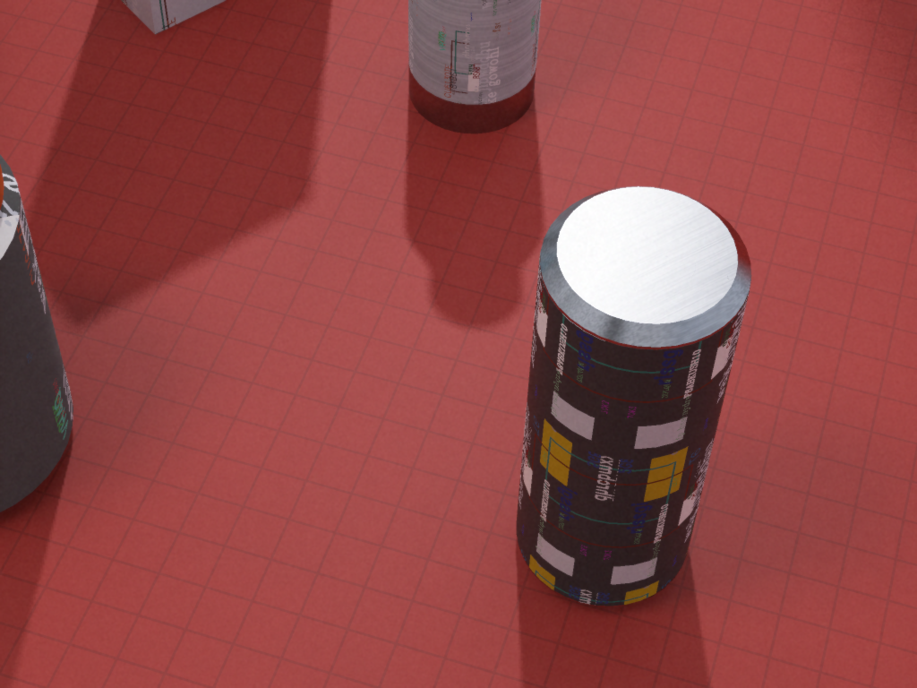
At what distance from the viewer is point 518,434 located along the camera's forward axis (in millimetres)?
567

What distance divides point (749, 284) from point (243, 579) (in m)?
0.19

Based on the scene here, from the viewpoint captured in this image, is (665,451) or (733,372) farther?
(733,372)

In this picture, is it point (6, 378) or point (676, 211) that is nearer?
point (676, 211)

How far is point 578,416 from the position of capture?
455mm

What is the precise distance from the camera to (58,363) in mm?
537

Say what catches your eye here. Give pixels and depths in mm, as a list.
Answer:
- can (626, 389): 439 mm

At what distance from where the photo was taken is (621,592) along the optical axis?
51.7 centimetres

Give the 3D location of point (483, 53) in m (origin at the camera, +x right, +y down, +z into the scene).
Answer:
(0.009, -0.102, 0.618)

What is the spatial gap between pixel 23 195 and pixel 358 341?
0.450 ft

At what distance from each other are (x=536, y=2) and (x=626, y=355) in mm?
226

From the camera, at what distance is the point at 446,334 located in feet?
1.94

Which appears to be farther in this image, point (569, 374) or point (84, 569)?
point (84, 569)

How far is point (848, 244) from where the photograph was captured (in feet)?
2.04

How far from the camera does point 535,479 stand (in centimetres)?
49.6

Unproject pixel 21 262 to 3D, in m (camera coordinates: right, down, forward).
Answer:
(-0.121, -0.022, 0.487)

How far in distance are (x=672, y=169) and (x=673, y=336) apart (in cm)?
22.6

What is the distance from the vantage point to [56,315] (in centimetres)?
59.3
